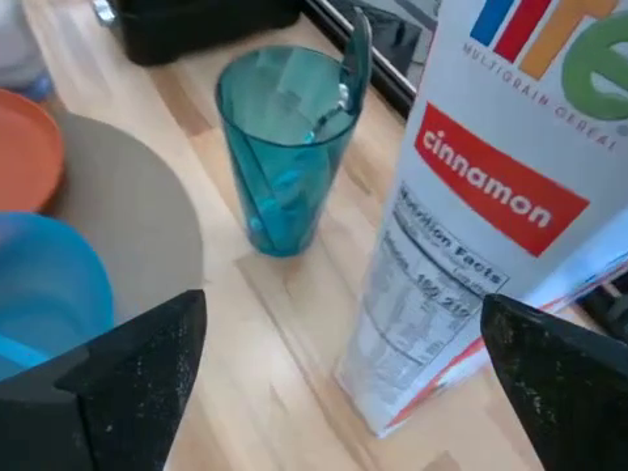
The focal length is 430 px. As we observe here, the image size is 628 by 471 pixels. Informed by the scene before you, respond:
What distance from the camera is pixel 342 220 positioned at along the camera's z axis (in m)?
0.406

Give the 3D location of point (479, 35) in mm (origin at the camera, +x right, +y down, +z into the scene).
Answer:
(35, -42, 90)

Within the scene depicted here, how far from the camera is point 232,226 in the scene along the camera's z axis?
39.0cm

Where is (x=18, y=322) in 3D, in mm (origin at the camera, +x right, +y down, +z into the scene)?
(-229, 68, 323)

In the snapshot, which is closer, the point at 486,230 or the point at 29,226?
the point at 486,230

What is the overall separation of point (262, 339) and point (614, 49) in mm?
304

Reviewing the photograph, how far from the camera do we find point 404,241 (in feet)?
0.468

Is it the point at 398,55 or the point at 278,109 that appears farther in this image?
the point at 398,55

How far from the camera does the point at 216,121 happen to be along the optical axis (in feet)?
1.502

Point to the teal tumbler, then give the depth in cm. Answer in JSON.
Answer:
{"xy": [283, 145], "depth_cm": 24.1}

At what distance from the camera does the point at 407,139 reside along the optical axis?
0.126 m

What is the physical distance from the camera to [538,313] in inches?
3.58

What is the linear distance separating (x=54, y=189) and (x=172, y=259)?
0.393 feet

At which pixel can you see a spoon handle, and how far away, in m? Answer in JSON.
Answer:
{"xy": [355, 54], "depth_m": 0.241}

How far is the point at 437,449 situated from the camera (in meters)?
0.309

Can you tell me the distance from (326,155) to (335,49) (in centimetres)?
34.4

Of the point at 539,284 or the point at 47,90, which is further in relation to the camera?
the point at 47,90

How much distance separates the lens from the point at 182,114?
45.8 cm

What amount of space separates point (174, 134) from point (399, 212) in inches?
14.27
